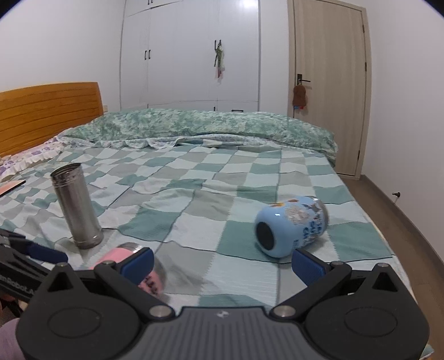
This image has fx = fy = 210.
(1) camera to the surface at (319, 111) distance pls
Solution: 76.7 in
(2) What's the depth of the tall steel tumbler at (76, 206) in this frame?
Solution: 11.3 in
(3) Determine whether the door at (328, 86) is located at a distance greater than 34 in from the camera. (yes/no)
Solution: Yes
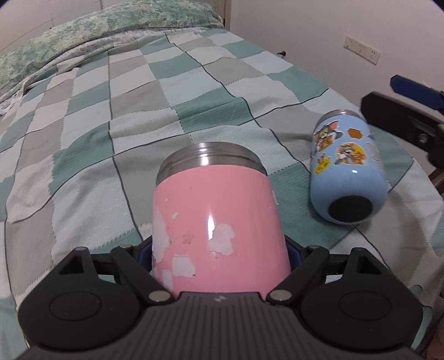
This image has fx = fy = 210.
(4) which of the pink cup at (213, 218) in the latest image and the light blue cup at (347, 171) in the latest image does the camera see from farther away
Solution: The light blue cup
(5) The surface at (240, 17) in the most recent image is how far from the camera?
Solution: 61.0 in
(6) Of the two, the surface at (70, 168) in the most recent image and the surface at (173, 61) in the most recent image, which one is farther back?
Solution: The surface at (173, 61) in the most recent image
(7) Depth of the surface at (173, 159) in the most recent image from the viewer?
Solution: 4.6 in
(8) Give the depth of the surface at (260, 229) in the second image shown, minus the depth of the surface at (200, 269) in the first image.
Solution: -7.4 in
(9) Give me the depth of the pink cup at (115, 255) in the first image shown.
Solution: 7.7 in
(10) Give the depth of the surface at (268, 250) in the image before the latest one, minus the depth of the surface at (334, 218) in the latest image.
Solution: 4.6 in
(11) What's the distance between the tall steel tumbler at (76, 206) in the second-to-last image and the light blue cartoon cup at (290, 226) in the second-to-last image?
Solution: 13.3 in
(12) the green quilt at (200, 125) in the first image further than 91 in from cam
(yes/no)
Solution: No
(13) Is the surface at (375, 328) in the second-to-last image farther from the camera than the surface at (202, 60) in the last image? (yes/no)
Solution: No
